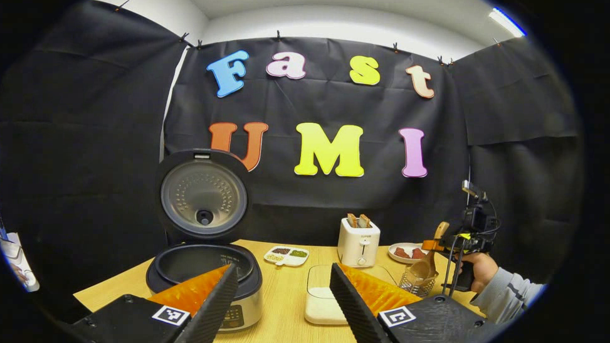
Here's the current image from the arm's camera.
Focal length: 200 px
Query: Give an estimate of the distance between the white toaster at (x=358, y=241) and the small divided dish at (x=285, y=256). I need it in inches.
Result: 10.6 inches
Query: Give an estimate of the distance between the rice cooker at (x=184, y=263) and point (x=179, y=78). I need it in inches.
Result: 45.3 inches
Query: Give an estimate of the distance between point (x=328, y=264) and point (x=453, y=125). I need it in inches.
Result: 41.3 inches
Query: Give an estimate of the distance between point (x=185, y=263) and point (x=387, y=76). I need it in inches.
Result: 50.8 inches
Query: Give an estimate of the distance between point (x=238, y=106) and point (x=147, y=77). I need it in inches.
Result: 22.4 inches
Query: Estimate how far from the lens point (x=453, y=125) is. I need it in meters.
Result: 0.884 meters
